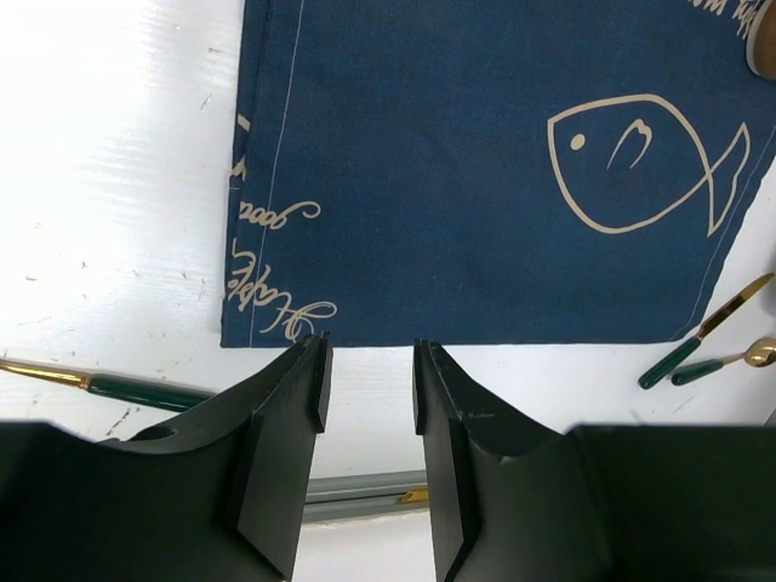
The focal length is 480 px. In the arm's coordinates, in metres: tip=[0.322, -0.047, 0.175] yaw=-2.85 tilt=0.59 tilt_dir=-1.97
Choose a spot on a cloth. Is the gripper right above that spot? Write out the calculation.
Cloth: at (462, 170)
Spot straight below the gripper: (273, 218)
Error right in the picture: about 0.127 m
Error up in the picture: about 0.019 m
Picture right, in the arm's axes = (cos(yaw), sin(yaw)) = (cos(-2.85), sin(-2.85)) = (-0.958, -0.287)
Picture up, in the arm's axes = (-sin(yaw), cos(yaw)) = (0.287, -0.958)
Move = error right * picture right + error up * picture up = 0.127 * (-0.958, -0.287) + 0.019 * (0.287, -0.958) = (-0.116, -0.055) m
New position = tip + move = (0.322, -0.047) + (-0.116, -0.055) = (0.206, -0.102) m
Length of the move = sqrt((-0.116)^2 + (-0.055)^2) = 0.128 m
Lined up (within 0.02 m)? 0.128 >= 0.02, so no
